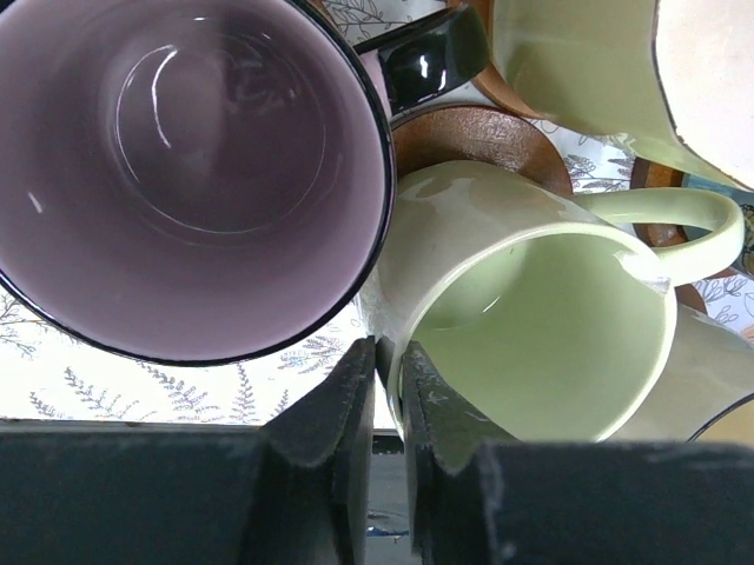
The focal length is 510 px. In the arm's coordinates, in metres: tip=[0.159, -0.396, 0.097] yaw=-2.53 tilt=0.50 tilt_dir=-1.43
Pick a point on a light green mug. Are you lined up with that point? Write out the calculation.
Light green mug: at (526, 291)
Spot straight below the gripper: (344, 251)
Error right in the picture ≈ 0.069 m
Error up in the picture ≈ -0.008 m
Picture right, in the arm's axes = (cos(yaw), sin(yaw)) = (cos(-2.53), sin(-2.53)) = (-0.819, -0.574)
Picture up, in the arm's axes = (-sin(yaw), cos(yaw)) = (0.574, -0.819)
Move = error right × picture right + error up × picture up = 0.069 × (-0.819, -0.574) + (-0.008) × (0.574, -0.819) = (-0.061, -0.033) m
New position = tip + move = (0.159, -0.396) + (-0.061, -0.033) = (0.098, -0.429) m
Length of the move = √((-0.061)² + (-0.033)²) = 0.069 m
Lined up (within 0.02 m)? 0.069 ≥ 0.02, so no
